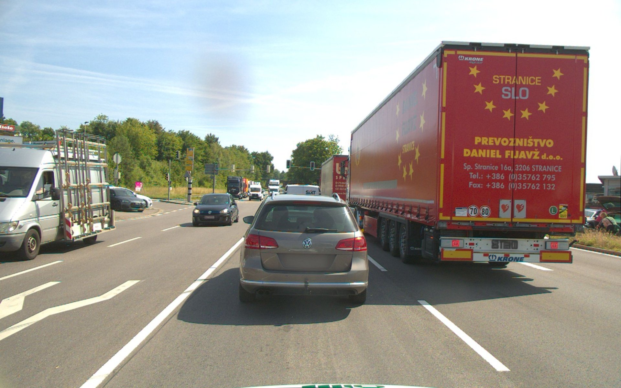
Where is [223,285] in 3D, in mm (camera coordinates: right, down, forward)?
(-1484, 1454, 8473)

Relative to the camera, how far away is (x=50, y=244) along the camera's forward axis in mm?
12341

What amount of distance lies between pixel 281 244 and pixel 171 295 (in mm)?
2271

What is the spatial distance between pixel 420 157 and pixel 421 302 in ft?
11.7

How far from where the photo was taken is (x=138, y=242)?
1599 cm

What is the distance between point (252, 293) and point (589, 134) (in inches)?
246

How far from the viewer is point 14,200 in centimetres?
1192

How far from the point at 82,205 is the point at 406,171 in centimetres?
844

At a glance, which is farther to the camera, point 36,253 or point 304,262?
point 36,253

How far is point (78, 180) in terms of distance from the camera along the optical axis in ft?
44.7

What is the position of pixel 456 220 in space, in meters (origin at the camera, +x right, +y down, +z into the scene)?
(2.38, 0.47, 8.79)

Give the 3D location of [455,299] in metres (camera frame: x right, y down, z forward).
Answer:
(2.09, 1.54, 7.77)

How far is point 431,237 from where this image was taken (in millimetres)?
9399

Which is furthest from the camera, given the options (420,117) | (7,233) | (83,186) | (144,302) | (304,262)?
(83,186)

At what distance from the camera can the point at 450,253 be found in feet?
29.4

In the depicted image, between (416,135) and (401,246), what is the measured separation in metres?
2.81

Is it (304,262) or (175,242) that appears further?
(175,242)

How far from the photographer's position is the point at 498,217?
8814 mm

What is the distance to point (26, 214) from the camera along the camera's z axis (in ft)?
38.2

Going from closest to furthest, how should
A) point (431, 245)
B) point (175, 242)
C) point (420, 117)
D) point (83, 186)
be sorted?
point (431, 245), point (420, 117), point (83, 186), point (175, 242)

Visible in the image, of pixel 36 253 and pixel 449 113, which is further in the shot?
pixel 36 253

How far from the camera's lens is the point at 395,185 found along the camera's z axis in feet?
41.5

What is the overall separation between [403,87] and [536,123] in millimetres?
3783
